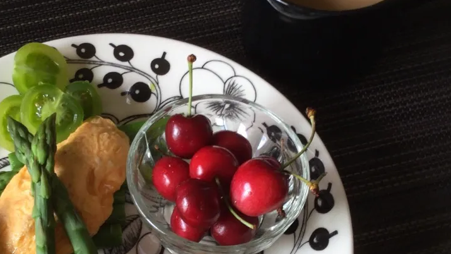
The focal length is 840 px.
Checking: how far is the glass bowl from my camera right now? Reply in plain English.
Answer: The camera depth at the glass bowl is 462 mm.
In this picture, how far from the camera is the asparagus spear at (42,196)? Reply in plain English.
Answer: The asparagus spear at (42,196) appears at a camera distance of 427 mm.
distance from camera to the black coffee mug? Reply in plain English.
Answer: From the lens, the black coffee mug is about 431 mm away.
